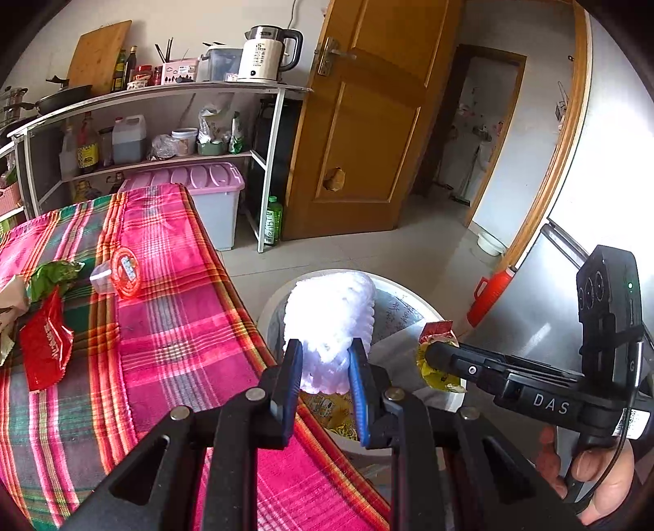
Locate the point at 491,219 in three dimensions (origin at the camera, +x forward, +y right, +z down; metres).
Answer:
(1.928, 1.572, -0.573)

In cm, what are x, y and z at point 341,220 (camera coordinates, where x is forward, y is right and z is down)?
(131.7, 9.5, -32.2)

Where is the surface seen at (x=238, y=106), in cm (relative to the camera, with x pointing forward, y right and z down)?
(95.8, -41.3, -85.1)

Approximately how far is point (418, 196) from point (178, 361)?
109.79 inches

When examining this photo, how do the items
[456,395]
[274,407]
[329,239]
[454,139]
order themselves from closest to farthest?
[274,407] < [456,395] < [329,239] < [454,139]

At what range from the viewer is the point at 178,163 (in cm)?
93.4

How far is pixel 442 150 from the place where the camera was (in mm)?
2384

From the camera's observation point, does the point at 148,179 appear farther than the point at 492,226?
No

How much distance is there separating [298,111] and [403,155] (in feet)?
2.08

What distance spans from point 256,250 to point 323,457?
1.06m

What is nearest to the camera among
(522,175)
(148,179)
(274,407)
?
(274,407)

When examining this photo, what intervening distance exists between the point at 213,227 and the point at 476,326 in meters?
1.02

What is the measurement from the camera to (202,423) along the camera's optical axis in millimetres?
63

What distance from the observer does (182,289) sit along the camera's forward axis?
0.658ft

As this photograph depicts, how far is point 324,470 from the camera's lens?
0.386 ft

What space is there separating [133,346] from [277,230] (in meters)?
1.02

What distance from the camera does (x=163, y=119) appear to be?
2.707 feet

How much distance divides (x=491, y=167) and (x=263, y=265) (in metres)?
2.17

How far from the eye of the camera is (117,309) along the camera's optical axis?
0.16 meters

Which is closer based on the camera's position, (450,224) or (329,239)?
(329,239)

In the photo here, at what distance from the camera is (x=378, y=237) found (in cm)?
148.6

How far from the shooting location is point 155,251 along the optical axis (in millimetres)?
228

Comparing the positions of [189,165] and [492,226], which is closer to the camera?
[189,165]
